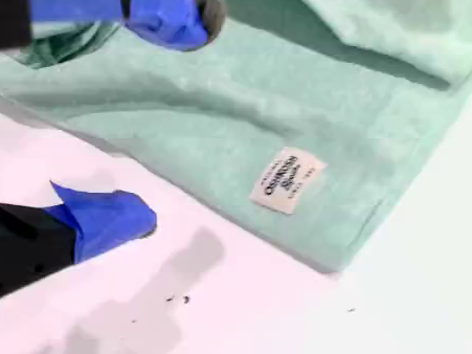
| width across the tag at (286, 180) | 18 millimeters. |
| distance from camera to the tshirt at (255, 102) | 187 millimeters. |
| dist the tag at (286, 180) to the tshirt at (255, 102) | 40 millimeters. |
